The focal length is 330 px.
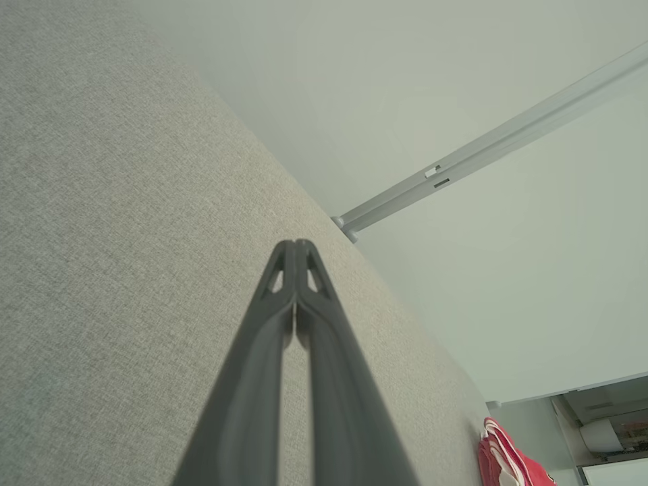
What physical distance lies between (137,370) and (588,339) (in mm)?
1212

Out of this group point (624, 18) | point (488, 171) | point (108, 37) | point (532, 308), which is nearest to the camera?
point (108, 37)

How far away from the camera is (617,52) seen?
1.820ft

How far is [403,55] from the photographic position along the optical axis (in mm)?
579

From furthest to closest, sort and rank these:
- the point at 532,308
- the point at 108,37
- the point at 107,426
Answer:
the point at 532,308 > the point at 108,37 > the point at 107,426

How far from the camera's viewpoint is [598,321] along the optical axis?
37.91 inches

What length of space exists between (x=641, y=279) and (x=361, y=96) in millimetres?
814

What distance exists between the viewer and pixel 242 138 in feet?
1.239

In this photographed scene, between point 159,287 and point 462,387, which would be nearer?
point 159,287

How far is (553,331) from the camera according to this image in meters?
1.003

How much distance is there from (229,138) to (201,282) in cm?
18.7

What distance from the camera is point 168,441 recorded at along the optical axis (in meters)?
0.176

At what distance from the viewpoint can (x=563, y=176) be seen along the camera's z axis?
712 millimetres

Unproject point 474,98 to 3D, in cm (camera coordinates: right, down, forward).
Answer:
(27.0, -26.1, 61.7)

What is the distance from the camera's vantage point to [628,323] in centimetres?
95.6

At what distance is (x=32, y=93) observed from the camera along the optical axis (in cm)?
18.7

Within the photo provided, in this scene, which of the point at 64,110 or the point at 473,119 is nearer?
the point at 64,110

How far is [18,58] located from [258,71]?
1.558 feet

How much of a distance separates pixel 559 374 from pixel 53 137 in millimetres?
1411

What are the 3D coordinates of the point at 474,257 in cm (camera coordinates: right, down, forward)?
(36.7, 3.6, 86.2)

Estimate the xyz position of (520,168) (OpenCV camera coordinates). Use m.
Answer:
(0.394, -0.151, 0.707)

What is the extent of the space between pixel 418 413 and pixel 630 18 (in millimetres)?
669
